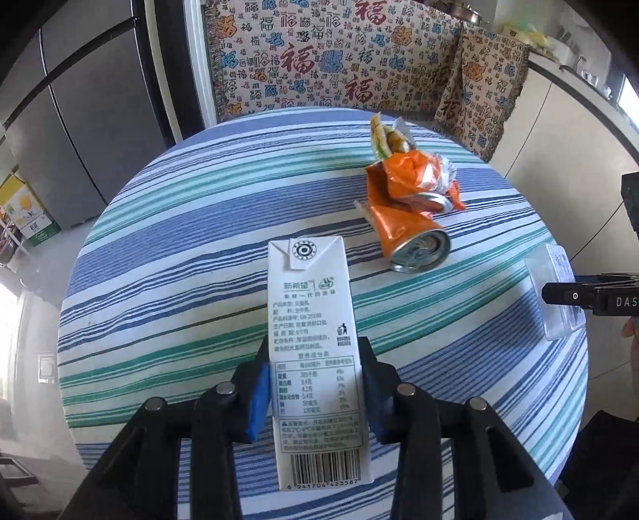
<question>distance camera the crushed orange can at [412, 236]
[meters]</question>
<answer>Its depth is about 0.159 meters.</answer>
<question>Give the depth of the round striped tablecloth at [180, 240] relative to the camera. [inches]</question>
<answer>I'd estimate 7.8 inches.</answer>
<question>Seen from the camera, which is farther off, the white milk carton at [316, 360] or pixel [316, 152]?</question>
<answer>Pixel [316, 152] is further.</answer>
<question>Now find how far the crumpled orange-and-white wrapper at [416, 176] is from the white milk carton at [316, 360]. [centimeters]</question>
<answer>Roughly 17.2 centimeters in a straight line.</answer>
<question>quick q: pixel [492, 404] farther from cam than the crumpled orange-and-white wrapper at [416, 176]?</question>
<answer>No.</answer>
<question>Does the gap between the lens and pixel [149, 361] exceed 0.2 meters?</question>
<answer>No.</answer>
